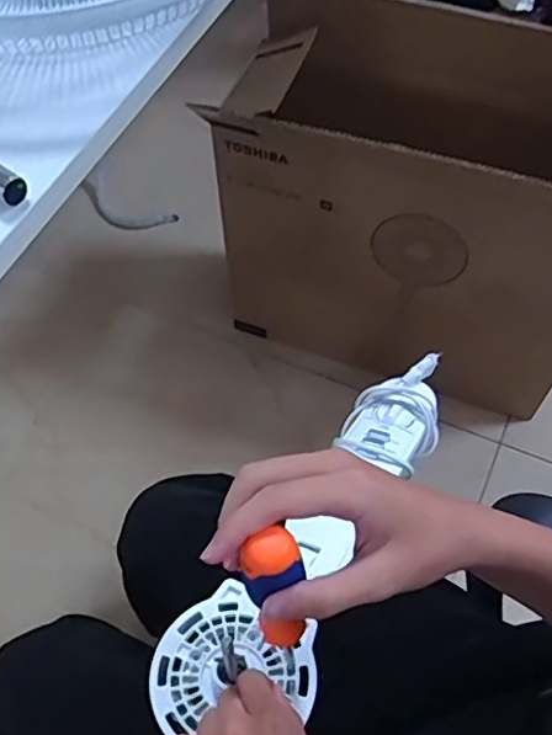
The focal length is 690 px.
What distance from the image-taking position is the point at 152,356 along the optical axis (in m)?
1.384

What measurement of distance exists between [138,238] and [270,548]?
4.254 feet

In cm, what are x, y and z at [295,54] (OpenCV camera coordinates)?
(2.6, -43.4, 99.9)

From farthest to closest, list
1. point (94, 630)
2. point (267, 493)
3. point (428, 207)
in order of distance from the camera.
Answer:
point (428, 207), point (94, 630), point (267, 493)

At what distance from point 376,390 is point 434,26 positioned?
518 mm

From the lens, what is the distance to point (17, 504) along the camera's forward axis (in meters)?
1.179

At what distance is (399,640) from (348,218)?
2.072ft

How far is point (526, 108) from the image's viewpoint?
969mm

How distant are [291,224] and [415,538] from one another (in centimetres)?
79.4

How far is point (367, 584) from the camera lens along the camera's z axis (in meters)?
0.338

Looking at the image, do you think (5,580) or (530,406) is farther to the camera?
(530,406)

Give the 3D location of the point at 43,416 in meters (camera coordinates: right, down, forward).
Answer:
(-0.433, 0.094, 1.277)

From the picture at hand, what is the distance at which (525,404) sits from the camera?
1.229 metres

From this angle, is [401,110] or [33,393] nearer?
[401,110]

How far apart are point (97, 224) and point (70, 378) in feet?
1.269

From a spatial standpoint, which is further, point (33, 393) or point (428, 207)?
point (33, 393)

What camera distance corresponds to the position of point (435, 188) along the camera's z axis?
88.8 cm

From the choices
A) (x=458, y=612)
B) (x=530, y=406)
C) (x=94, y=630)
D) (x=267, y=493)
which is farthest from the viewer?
(x=530, y=406)

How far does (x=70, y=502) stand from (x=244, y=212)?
57.8 centimetres

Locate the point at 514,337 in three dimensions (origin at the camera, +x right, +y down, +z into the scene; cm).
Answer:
(38.0, -4.5, 110.8)

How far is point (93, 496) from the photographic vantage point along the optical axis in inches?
47.22

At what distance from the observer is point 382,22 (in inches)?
39.15

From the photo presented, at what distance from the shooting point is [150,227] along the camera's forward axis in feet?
5.000
